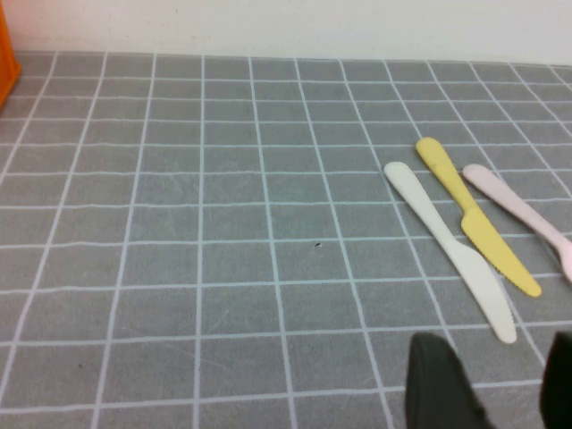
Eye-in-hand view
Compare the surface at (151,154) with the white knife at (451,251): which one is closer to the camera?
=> Should be the white knife at (451,251).
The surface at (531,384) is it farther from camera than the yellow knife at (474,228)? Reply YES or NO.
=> NO
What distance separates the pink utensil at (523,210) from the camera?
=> It's roughly 39.6 cm from the lens.
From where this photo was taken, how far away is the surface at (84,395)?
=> About 27.1 cm.
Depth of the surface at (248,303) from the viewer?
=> 32.2 cm from the camera.
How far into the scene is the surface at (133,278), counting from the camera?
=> It's about 32.9 cm away.
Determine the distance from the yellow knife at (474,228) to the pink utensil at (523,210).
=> I get 4.4 cm.
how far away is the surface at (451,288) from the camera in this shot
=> Estimated at 34.4 cm.
